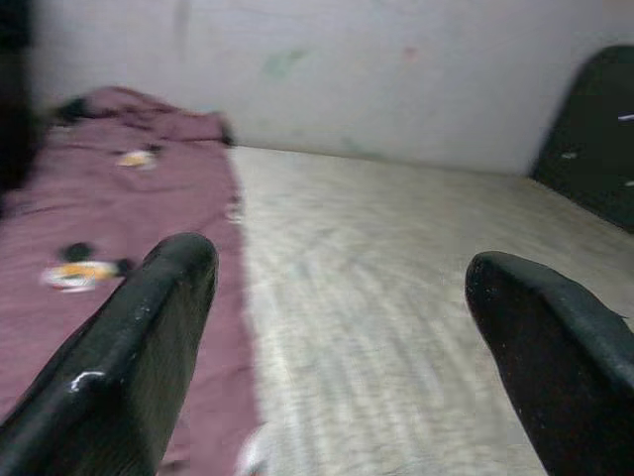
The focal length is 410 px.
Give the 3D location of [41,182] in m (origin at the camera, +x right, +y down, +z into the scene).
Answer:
(-0.593, -0.115, 0.855)

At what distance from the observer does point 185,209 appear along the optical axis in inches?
33.30

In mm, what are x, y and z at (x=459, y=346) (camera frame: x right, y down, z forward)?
(236, 186, 683)

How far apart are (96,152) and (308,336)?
71.9 centimetres

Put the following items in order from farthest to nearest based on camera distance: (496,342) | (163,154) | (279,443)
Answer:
(163,154) > (279,443) > (496,342)

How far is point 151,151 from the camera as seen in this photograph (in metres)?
1.033

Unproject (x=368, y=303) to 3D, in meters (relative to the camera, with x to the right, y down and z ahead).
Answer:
(0.087, 0.121, 0.733)

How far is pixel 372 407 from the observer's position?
538 mm

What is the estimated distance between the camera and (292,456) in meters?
0.457

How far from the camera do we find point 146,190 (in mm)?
881

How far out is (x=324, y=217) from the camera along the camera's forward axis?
100.4 centimetres

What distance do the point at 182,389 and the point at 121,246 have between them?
700mm

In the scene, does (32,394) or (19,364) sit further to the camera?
(19,364)

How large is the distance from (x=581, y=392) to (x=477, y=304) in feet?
0.118

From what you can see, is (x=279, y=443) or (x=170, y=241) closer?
(x=170, y=241)

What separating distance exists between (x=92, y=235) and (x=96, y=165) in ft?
0.895

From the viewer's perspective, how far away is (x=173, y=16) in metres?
1.142

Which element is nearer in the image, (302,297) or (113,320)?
(113,320)

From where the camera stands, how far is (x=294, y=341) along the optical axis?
0.613 metres

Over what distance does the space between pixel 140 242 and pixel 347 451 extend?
0.498 meters

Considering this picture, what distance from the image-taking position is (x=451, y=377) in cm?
61.6

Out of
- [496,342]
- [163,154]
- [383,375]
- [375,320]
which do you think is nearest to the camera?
[496,342]

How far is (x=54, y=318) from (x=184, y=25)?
37.43 inches
